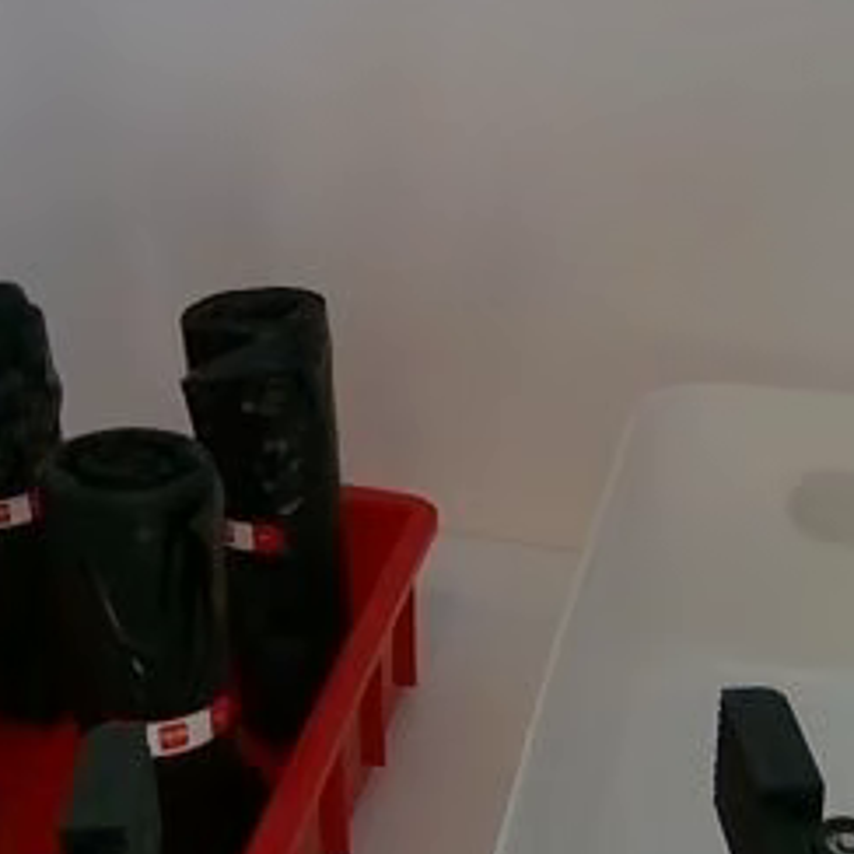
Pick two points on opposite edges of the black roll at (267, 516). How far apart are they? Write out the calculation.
True size ≈ 15.6 cm
Endpoints: (251, 292), (284, 739)
Size in the image = sqrt((284 - 251)^2 + (739 - 292)^2) = 448 px
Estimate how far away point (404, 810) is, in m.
0.462
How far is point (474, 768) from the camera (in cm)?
48.3
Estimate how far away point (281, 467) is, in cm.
44.3
